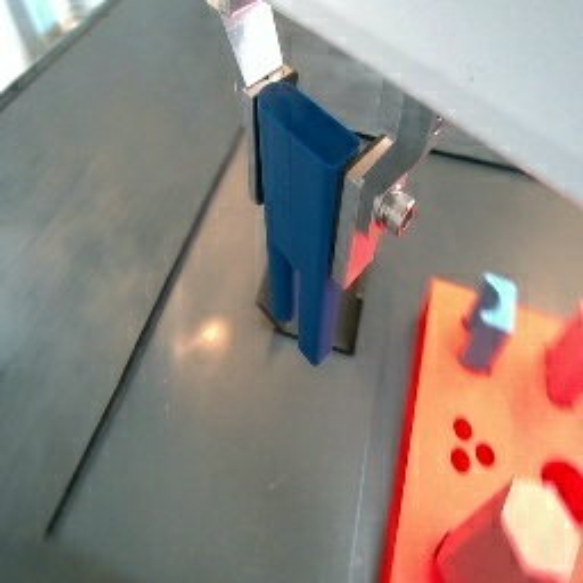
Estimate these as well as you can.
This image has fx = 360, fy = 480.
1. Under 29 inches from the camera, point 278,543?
Yes
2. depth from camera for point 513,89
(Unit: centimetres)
Roughly 6 centimetres from the viewpoint.
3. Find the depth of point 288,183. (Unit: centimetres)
13 centimetres from the camera.
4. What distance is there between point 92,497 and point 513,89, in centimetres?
Somewhere around 37 centimetres.
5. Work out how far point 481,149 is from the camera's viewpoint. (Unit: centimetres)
Depth: 50 centimetres.
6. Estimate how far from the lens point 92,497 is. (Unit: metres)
It's 0.32 metres away.
